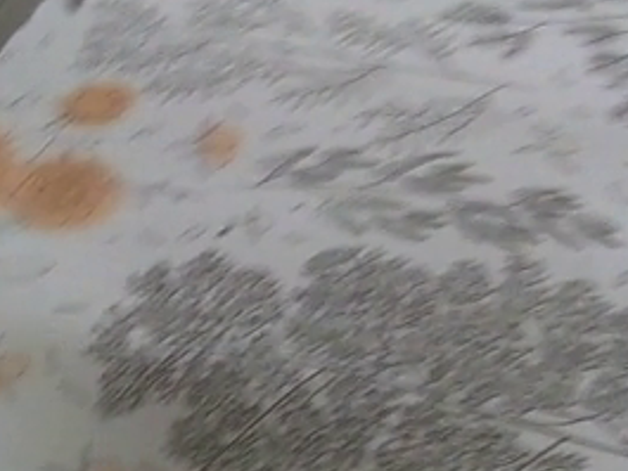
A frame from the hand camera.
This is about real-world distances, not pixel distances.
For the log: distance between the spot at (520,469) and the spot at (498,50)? About 15.3 cm
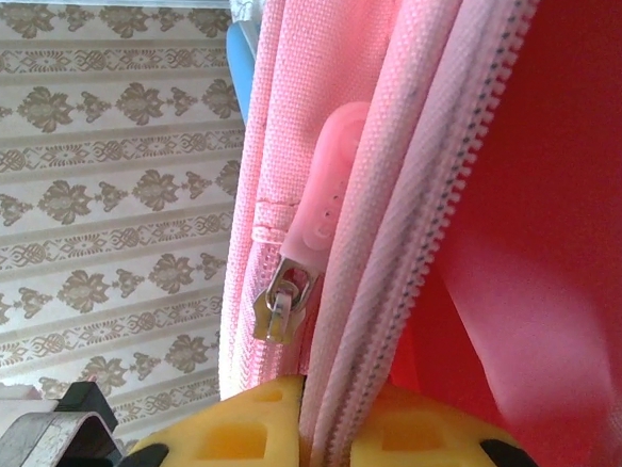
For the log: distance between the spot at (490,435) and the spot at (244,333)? About 4.9 cm
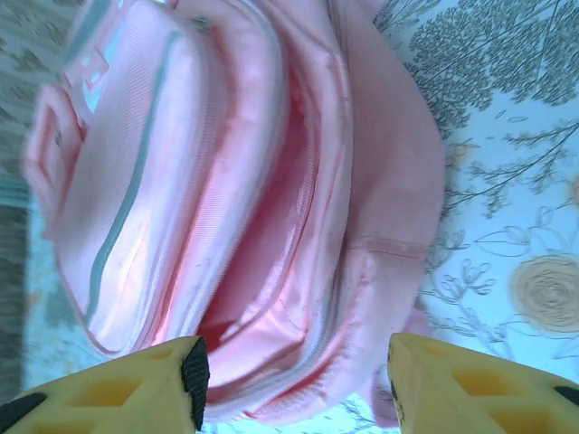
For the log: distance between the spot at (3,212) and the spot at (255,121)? About 83.7 cm
